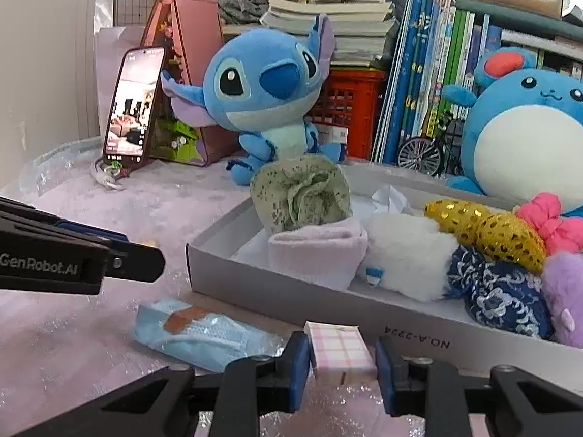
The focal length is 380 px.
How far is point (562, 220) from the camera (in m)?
0.279
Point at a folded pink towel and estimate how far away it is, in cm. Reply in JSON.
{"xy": [318, 252], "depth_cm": 23.1}
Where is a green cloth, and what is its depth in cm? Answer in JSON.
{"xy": [302, 194], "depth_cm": 27.8}
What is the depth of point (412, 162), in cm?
52.8
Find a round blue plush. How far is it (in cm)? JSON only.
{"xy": [534, 130], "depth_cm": 35.1}
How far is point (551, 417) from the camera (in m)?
0.061
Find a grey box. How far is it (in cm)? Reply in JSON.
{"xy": [412, 336], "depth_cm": 20.1}
